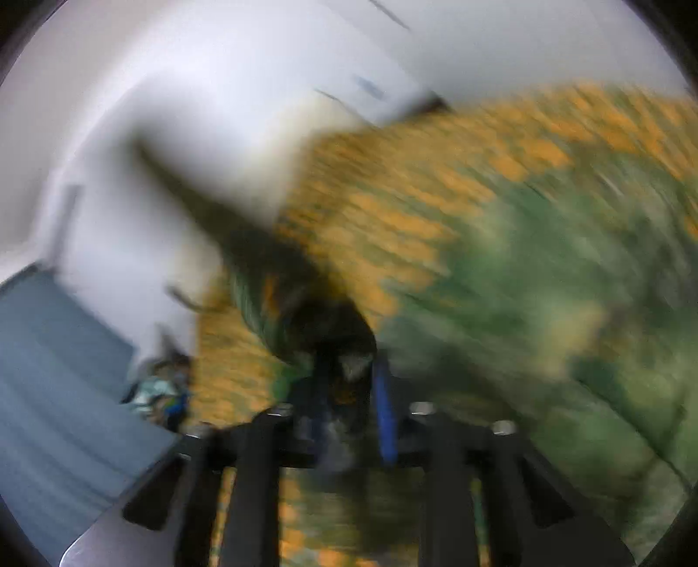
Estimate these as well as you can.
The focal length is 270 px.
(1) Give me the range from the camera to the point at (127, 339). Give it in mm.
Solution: about 1698 mm
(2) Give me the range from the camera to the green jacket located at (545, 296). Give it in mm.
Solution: about 211 mm
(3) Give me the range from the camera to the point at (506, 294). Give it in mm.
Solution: about 258 mm
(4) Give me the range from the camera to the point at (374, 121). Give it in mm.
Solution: about 1581 mm
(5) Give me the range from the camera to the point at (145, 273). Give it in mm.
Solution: about 1563 mm
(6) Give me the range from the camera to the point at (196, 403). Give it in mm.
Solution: about 1042 mm
